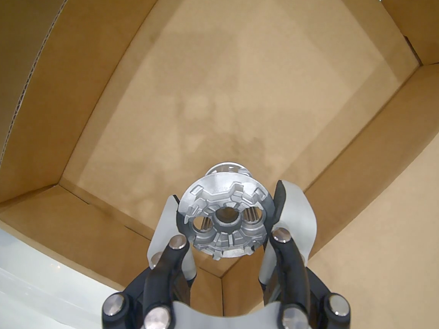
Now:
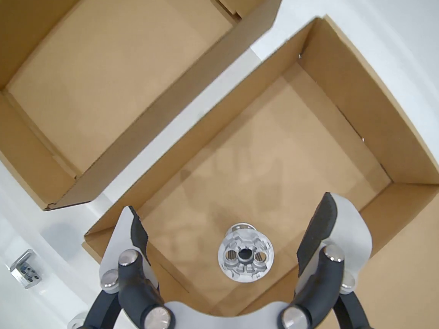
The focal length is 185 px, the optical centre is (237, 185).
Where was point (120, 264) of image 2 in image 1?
on the gripper
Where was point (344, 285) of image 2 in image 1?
on the gripper
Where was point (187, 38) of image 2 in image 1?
out of view
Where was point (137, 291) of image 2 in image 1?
on the gripper
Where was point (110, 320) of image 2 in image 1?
on the gripper
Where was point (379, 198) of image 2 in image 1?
[404, 88]
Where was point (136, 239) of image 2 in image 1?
on the gripper
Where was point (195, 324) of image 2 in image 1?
on the gripper
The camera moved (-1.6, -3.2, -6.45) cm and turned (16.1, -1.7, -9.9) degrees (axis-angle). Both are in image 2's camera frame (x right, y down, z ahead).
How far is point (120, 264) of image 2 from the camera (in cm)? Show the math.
Same point in image 1: it moves with the camera, so can't triangulate
Depth ~ 8.0 cm
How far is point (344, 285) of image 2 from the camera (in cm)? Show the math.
Same point in image 1: it moves with the camera, so can't triangulate
Depth ~ 7.8 cm
